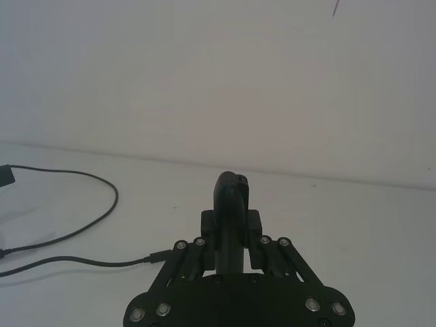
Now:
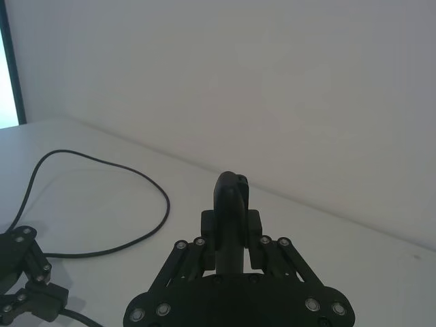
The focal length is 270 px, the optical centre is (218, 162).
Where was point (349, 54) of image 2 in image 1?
[238, 44]
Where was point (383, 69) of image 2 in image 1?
[264, 52]
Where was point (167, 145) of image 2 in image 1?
[107, 145]
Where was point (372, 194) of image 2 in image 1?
[281, 150]
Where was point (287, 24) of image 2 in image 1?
[187, 25]
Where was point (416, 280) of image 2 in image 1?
[316, 204]
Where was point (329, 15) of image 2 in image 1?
[217, 15]
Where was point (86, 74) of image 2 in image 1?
[10, 92]
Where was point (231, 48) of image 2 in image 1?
[146, 50]
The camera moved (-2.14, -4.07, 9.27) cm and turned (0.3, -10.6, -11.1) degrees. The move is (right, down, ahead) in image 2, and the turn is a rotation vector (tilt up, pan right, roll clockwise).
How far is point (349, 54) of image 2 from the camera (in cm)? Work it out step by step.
Same point in image 1: (238, 44)
Lens distortion: small
With the camera's turn undone = (238, 44) rotated by (-0.3, 10.6, 11.1) degrees = (313, 52)
Parallax in x = 313 − 349 = -36 px
Pixels from centre = 313 − 218 = 95 px
Depth = (focal length × move right − pixels from centre × move ahead) ÷ parallax = (270 × (-2.14) − 95 × 9.27) ÷ (-36) = (-577.8 − 880.65) ÷ (-36) = -1458.45 ÷ (-36) = 40.5 cm
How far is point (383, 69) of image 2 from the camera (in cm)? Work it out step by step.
Same point in image 1: (264, 52)
Lens distortion: small
With the camera's turn undone = (264, 52) rotated by (-0.3, 10.6, 11.1) degrees = (339, 64)
Parallax in x = 339 − 383 = -44 px
Pixels from centre = 339 − 218 = 121 px
Depth = (focal length × move right − pixels from centre × move ahead) ÷ parallax = (270 × (-2.14) − 121 × 9.27) ÷ (-44) = (-577.8 − 1121.67) ÷ (-44) = -1699.47 ÷ (-44) = 38.6 cm
